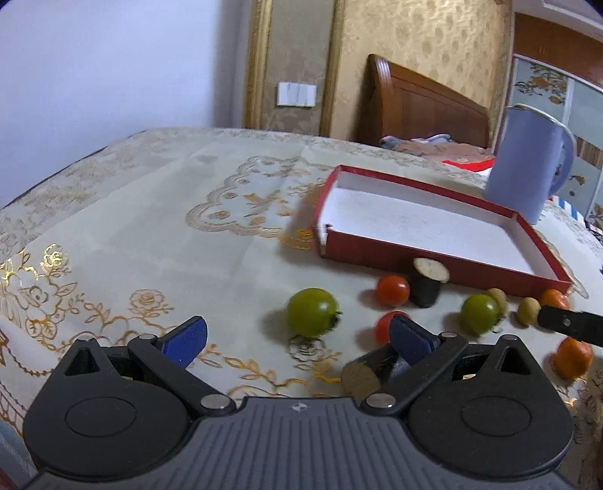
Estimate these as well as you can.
Distance between the empty red tray at [361, 256] and the patterned cloth at [151, 233] please
Reply in plain English. Answer: Just about 21.1 cm.
How far does the empty red tray at [361, 256] lie from the point of view of this shot? Reply in plain English. Answer: The camera is 24.7 cm from the empty red tray at [361, 256].
For the patterned cloth at [151, 233] and the green tomato at [312, 312], whose distance to the camera is larger? Reply in plain English. Answer: The patterned cloth, I'd say.
Which one is less deep in the scene, the spot at pixel [419, 110] or the spot at pixel [202, 341]? Reply in plain English. Answer: The spot at pixel [202, 341] sits closer.
Estimate the camera's range to the spot at pixel [268, 386]. Reply in plain English. Answer: Estimated at 14.9 cm.
